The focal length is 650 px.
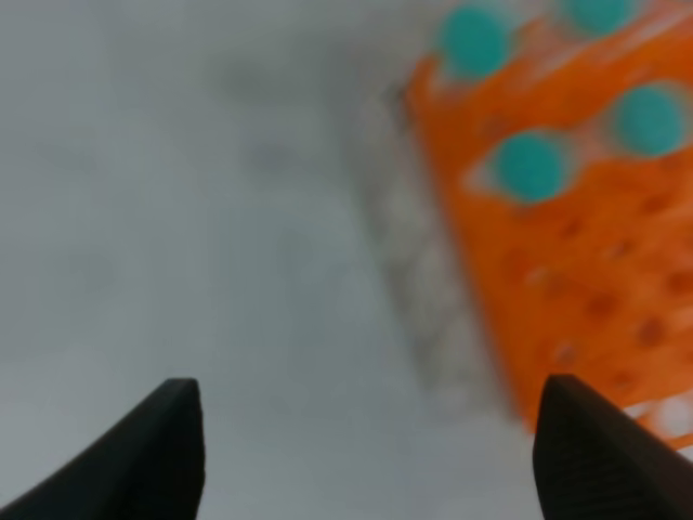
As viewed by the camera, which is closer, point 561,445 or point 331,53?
point 561,445

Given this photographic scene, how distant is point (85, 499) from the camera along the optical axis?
3.22 inches

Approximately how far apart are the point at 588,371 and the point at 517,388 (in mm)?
46

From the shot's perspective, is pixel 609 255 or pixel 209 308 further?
pixel 209 308

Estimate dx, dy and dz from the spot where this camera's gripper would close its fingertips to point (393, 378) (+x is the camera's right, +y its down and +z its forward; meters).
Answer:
(0.017, 0.026, 0.198)

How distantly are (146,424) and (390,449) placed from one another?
9.41 inches

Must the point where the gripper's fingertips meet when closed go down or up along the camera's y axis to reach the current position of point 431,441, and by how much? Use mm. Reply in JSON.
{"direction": "down", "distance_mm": 57}

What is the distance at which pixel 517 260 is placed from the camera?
27.3cm

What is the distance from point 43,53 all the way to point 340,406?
218 mm

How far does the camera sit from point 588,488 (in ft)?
0.330

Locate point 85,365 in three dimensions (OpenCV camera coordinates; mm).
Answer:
(-129, 49, 319)

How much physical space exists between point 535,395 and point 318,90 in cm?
17.3

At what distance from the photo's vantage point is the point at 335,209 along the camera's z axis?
316 millimetres

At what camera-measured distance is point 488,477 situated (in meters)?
0.327

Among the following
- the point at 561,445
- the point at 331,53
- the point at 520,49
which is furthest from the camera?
the point at 331,53

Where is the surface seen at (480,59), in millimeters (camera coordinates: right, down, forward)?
(50, -81, 262)

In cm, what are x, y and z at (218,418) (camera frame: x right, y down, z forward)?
(-6.6, 7.5, 32.2)

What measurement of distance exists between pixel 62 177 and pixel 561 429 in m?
0.275

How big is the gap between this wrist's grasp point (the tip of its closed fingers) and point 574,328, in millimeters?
170

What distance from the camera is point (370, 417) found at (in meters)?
0.323

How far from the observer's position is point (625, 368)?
0.269 metres

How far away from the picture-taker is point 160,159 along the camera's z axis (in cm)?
31.4

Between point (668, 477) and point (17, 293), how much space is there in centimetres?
30.5

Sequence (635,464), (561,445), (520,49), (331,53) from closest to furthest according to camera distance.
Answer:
(635,464), (561,445), (520,49), (331,53)

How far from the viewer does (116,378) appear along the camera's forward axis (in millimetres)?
320

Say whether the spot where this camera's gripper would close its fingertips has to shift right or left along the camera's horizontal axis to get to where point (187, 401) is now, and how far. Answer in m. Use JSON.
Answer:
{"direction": "left", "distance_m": 0.031}

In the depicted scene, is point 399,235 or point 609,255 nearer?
point 609,255
